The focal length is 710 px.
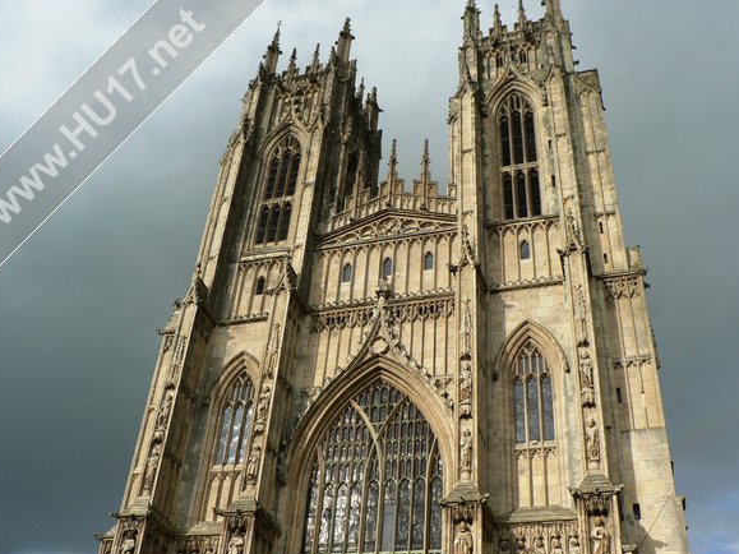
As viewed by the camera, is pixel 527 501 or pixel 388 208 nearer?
pixel 527 501

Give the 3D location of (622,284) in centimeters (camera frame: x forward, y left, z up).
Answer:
(2312, -819, -23)

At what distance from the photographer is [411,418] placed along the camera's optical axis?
22.6m

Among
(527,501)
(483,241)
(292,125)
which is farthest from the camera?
(292,125)

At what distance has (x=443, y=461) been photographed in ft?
69.3

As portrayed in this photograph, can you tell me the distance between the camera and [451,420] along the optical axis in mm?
21416

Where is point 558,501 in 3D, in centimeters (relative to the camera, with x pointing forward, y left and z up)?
(1945, -516, -612)

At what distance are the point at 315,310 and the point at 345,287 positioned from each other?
1.53m

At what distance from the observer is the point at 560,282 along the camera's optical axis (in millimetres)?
23663

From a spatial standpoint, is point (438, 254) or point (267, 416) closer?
point (267, 416)

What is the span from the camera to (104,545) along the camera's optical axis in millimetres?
21427

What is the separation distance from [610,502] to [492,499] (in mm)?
3585

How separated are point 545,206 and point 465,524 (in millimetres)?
12980

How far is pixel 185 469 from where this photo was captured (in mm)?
23362

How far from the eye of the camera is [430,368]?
2314 centimetres

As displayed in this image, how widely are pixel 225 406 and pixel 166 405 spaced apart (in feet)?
7.36

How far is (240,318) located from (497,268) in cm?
971

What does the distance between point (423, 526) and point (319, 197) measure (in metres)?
14.9

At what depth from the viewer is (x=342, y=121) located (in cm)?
3402

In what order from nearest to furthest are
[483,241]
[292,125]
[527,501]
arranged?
[527,501]
[483,241]
[292,125]

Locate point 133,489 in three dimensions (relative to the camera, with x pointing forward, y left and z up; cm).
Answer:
(2198, 730, -657)

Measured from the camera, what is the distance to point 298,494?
2200 cm
